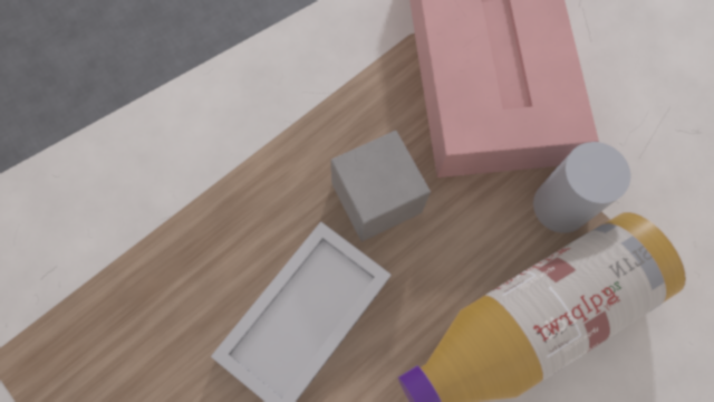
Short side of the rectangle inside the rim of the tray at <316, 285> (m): 0.04
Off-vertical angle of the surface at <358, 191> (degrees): 90
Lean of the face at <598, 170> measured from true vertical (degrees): 90
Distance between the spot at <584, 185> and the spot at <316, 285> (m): 0.17
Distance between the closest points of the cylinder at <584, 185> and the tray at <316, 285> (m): 0.11
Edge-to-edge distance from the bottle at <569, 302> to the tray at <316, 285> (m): 0.04
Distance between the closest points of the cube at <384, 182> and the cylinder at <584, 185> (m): 0.08
